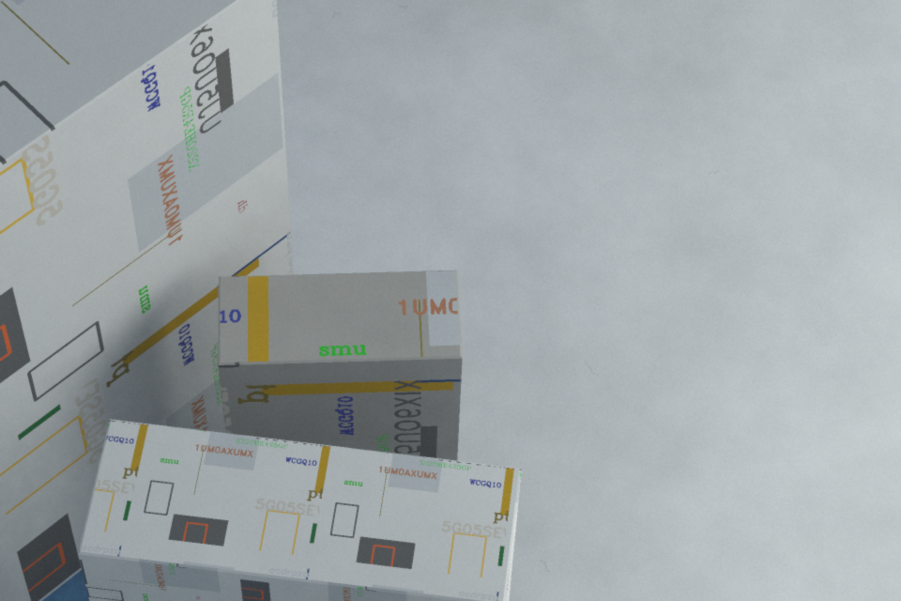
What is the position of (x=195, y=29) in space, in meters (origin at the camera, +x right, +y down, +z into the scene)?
(-0.092, -0.098, 0.865)

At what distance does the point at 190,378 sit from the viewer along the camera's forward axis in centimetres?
104.0

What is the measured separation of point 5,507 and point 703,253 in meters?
0.38

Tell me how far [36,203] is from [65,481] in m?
0.19

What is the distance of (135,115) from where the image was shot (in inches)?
34.32

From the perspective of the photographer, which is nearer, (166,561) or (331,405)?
(166,561)

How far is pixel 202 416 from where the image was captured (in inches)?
42.25

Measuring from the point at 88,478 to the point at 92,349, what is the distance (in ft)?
0.30

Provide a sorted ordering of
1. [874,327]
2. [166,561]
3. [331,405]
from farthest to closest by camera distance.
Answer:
[874,327]
[331,405]
[166,561]

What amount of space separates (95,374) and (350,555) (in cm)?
15.7

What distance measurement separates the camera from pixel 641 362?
3.784 ft

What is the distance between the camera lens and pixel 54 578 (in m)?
1.07

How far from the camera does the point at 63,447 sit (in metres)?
1.00

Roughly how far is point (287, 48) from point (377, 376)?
0.34 m

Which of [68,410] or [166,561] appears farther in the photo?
[68,410]

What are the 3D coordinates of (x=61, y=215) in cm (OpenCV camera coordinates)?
(-14.3, -3.1, 88.0)

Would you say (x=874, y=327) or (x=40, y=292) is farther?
(x=874, y=327)

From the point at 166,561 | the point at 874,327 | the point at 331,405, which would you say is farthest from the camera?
the point at 874,327

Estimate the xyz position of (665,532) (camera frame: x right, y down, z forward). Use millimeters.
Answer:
(100, 107, 1104)

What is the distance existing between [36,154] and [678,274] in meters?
0.43

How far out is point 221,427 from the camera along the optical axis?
43.10 inches

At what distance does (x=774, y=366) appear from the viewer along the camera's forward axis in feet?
3.79

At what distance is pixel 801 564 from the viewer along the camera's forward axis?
1096mm
